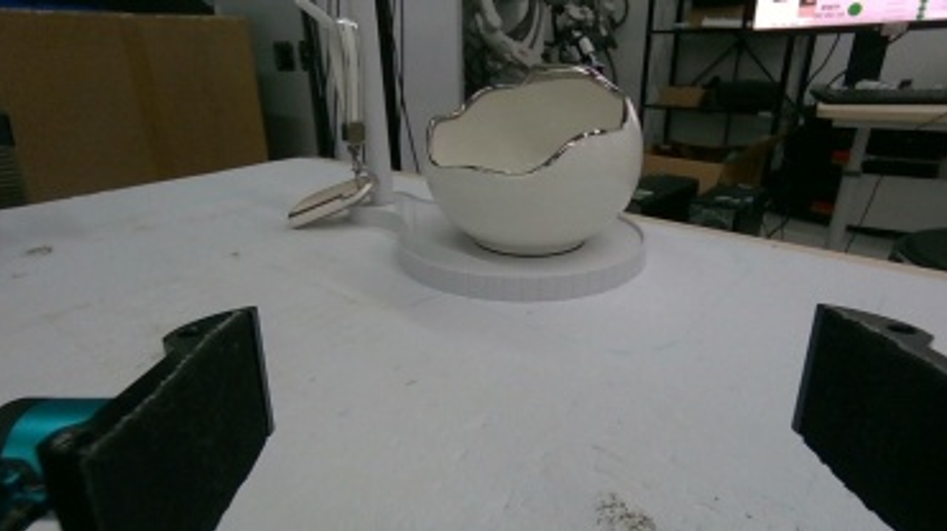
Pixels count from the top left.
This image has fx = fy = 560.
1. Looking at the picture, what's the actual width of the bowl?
~122 millimeters
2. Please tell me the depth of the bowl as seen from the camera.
~380 millimeters
